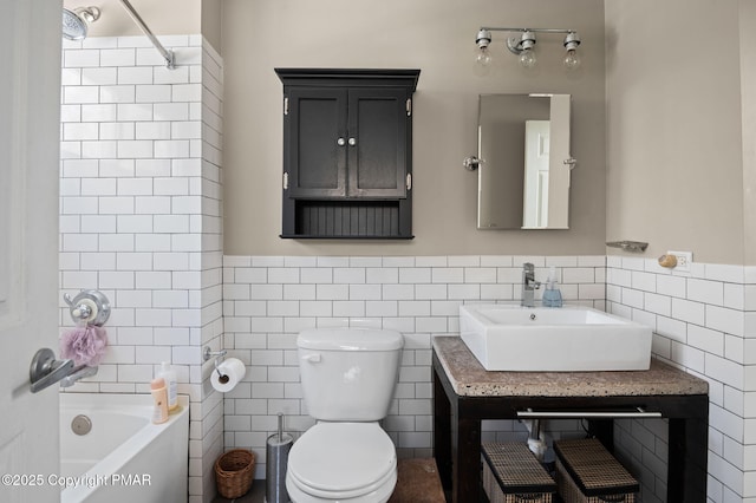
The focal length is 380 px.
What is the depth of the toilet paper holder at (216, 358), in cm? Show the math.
Opposite edges: (204, 346), (225, 382)
True size: about 19.9 cm
Apparent size = sqrt((225 - 204)^2 + (382 - 346)^2) = 42 px
Distance from the camera = focal length * true size / apparent size = 380 * 19.9 / 42 = 180.0 cm
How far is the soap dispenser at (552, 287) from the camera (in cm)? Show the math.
Opposite edges: (552, 267), (552, 307)
True size: about 19.6 cm
Apparent size = 307 - 267 = 40 px
Distance from the camera = focal length * true size / apparent size = 380 * 19.6 / 40 = 186.2 cm
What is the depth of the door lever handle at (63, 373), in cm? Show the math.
Opposite edges: (29, 379), (97, 367)
True size: about 14.8 cm
Apparent size = sqrt((97 - 29)^2 + (379 - 367)^2) = 69 px
Distance from the camera = focal length * true size / apparent size = 380 * 14.8 / 69 = 81.5 cm
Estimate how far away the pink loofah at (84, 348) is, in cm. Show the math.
Opposite edges: (60, 345), (108, 345)
True size: about 20.9 cm
Apparent size = 108 - 60 = 48 px
Distance from the camera = focal length * true size / apparent size = 380 * 20.9 / 48 = 165.5 cm
